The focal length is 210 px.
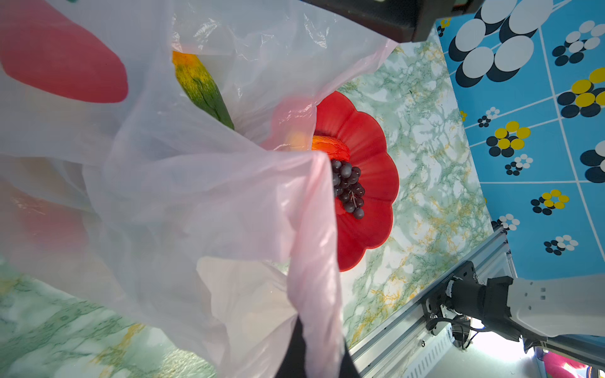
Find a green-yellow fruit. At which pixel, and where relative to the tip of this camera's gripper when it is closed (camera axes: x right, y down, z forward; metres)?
(203, 88), offset (-0.118, -0.140, 0.133)

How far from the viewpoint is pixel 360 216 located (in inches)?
14.40

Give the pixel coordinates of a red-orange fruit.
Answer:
[329,147]

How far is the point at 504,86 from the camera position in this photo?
0.591 m

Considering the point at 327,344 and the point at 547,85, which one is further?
the point at 547,85

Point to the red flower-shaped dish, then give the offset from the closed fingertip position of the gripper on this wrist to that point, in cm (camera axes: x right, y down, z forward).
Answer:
(369,137), offset (10.2, -11.8, 28.4)

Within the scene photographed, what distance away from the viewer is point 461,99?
2.238 ft

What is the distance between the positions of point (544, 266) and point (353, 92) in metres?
0.702

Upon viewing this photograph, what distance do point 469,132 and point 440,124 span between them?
182mm

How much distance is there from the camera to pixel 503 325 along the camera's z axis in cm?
35.3

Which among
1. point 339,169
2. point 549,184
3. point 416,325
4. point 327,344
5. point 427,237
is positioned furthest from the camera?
point 549,184

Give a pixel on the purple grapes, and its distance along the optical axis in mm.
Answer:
(348, 189), 358 mm

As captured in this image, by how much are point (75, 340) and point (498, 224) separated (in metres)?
0.916

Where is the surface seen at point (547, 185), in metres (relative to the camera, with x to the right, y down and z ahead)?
(0.615, 0.019, 0.553)

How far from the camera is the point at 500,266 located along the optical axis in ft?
1.987

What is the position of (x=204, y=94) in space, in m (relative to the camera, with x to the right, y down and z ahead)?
(-0.116, -0.085, 0.227)

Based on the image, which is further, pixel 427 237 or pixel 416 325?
pixel 427 237

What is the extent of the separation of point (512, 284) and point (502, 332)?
3.00 inches

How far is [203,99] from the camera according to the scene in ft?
0.742

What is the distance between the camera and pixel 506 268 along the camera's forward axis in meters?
0.620

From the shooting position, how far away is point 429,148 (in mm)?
538
